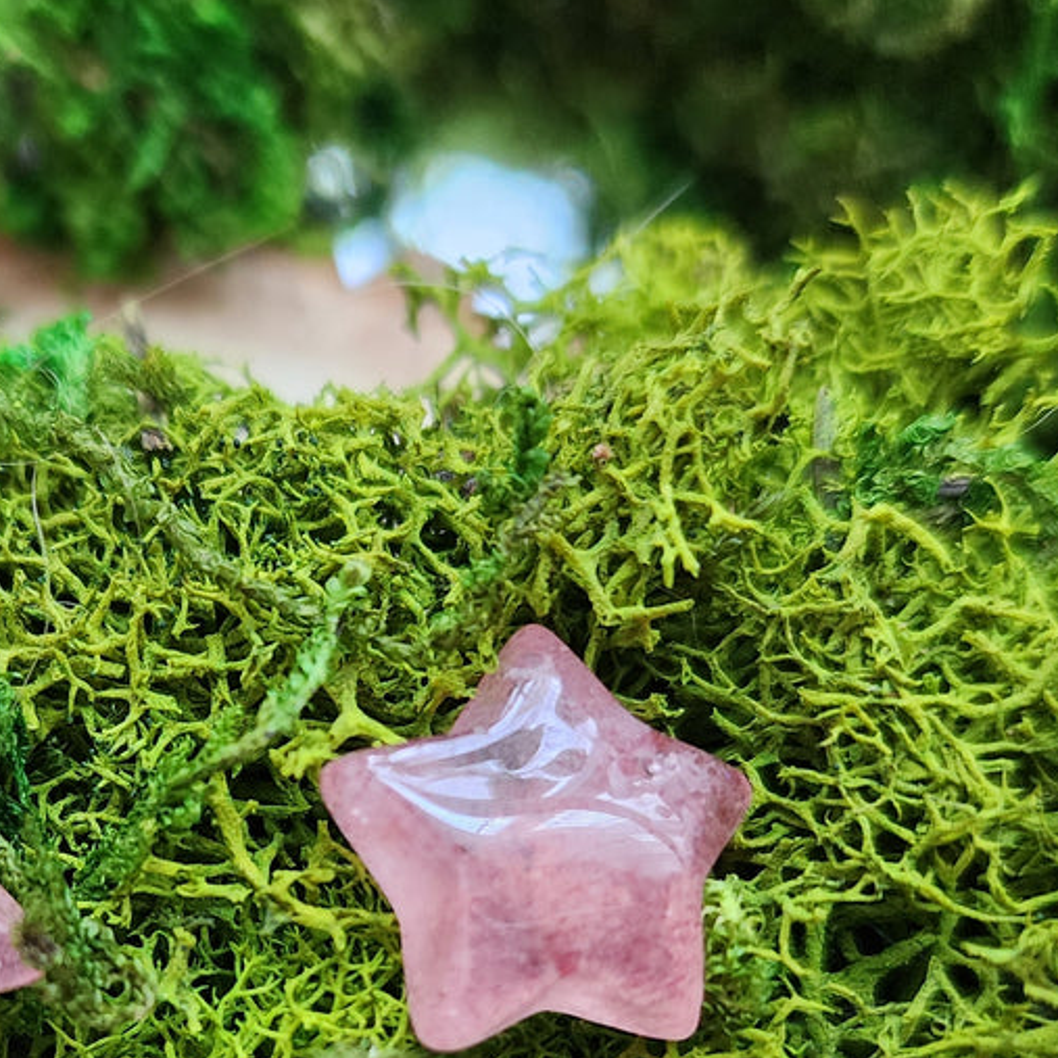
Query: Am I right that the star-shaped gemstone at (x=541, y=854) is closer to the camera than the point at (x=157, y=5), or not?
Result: yes
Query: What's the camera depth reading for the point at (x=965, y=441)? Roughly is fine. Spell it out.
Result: eight centimetres
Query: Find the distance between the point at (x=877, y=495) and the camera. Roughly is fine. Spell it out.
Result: eight centimetres
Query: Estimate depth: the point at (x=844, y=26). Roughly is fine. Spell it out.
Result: ten centimetres
